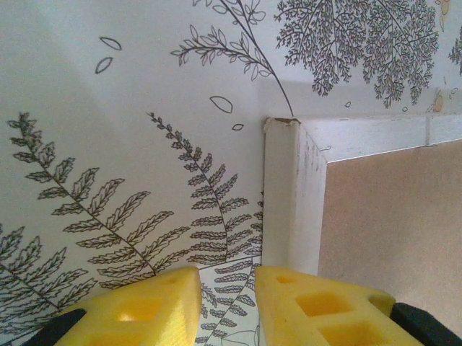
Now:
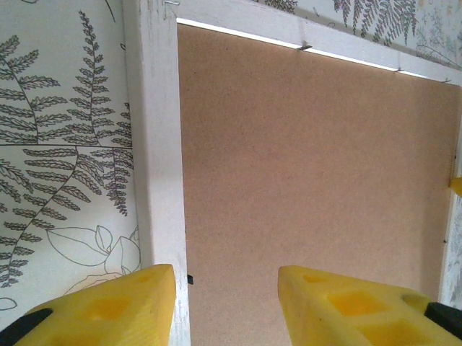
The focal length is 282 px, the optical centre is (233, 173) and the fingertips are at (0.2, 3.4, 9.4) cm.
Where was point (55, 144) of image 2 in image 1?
[238, 259]
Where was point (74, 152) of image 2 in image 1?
[250, 263]
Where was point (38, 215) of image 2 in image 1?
[217, 326]
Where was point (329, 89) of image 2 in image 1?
[438, 174]
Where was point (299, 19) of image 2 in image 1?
[427, 117]
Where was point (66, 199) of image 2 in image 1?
[239, 307]
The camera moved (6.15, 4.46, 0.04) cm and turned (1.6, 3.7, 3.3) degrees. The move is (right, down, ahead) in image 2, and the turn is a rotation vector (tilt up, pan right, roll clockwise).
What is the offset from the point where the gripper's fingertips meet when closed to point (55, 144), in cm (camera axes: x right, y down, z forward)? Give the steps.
In image 1: (238, 259)
Lens distortion: small
Without the rotation = (238, 259) rotated by (-1.6, -3.7, -3.3) degrees = (225, 268)
Disparity in x = 225 - 55 = 170 px
Pixels from centre = 225 - 233 = -8 px
Depth = (focal length * move right - pixels from centre * move ahead) / disparity = (282 * 6.15 - (-8) * 0.04) / 170 = (1734.3 - (-0.32)) / 170 = 1734.62 / 170 = 10.2 cm
Right of the camera = (x - centre x) * depth / focal length = (55 - 233) * 10.2 / 282 = -6.4 cm
Down from the camera = (y - centre y) * depth / focal length = (144 - 173) * 10.2 / 282 = -1.0 cm
From the fingertips = (right, down, depth) - fingertips = (-6.4, -1.0, 10.2) - (0.2, 3.4, 9.4) = (-6.6, -4.4, 0.8) cm
Would closing now pinch that exact spot? no
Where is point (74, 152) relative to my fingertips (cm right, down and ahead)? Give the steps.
In image 1: (250, 263)
Lens distortion: small
Without the rotation = (250, 263) rotated by (-1.6, -3.7, -3.3) degrees = (237, 271)
Disparity in x = 237 - 74 = 163 px
Pixels from centre = 237 - 233 = 4 px
Depth = (focal length * move right - pixels from centre * move ahead) / disparity = (282 * 6.15 - 4 * 0.04) / 163 = (1734.3 - 0.16) / 163 = 1734.14 / 163 = 10.6 cm
Right of the camera = (x - centre x) * depth / focal length = (74 - 233) * 10.6 / 282 = -6.0 cm
Down from the camera = (y - centre y) * depth / focal length = (152 - 173) * 10.6 / 282 = -0.8 cm
From the fingertips = (right, down, depth) - fingertips = (-6.0, -0.8, 10.6) - (0.2, 3.4, 9.4) = (-6.2, -4.2, 1.2) cm
Would closing now pinch that exact spot? no
